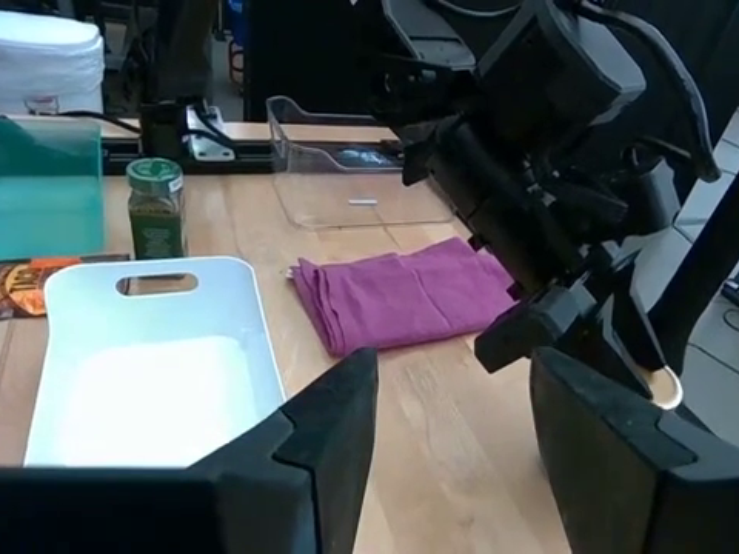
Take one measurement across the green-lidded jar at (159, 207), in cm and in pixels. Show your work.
True size ≈ 4.4 cm
Edge pixels: (130, 210), (183, 206)
Size in pixels = √((183 - 130)² + (210 - 206)²) = 53 px
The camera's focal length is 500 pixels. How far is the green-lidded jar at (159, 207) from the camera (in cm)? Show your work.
Distance from the camera = focal length × true size / size in pixels = 500 × 4.4 / 53 = 41.5 cm
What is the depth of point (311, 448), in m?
0.063
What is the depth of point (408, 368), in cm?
44.8
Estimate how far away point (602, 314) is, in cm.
27.8
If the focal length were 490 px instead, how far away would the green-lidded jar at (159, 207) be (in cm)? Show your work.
Distance from the camera = focal length × true size / size in pixels = 490 × 4.4 / 53 = 40.7 cm
